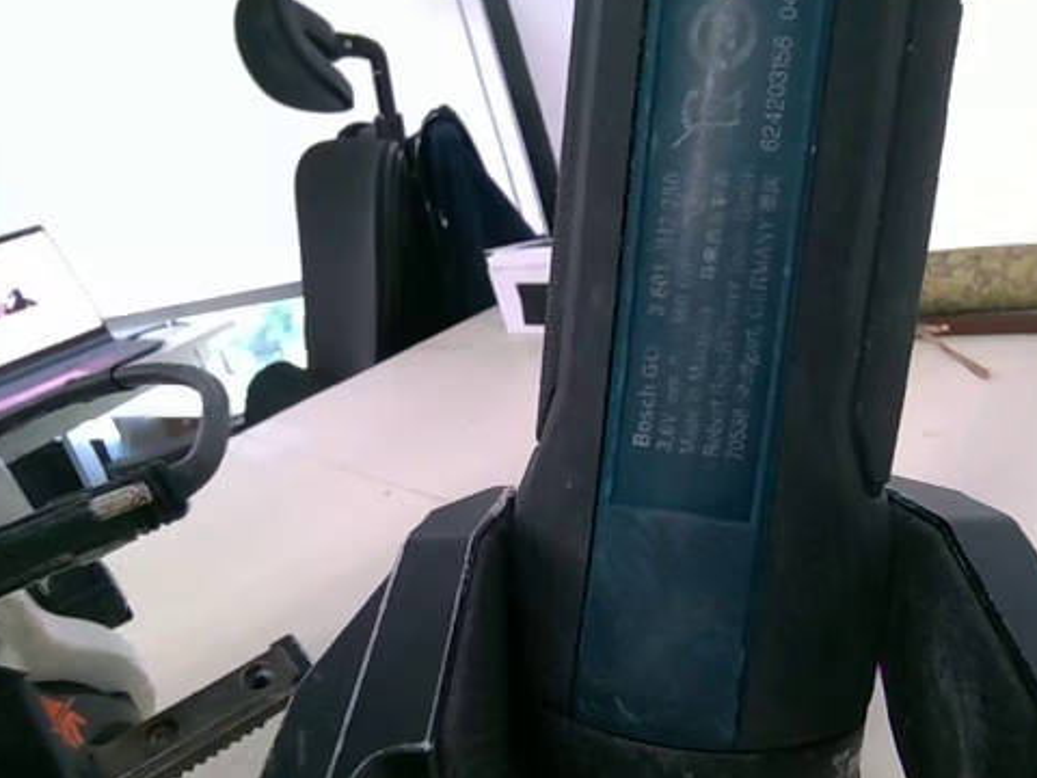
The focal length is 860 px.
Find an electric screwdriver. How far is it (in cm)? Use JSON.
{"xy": [757, 111], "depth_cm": 6.8}
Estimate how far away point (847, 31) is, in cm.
6.7
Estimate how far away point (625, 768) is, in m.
0.08
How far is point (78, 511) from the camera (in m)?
0.12
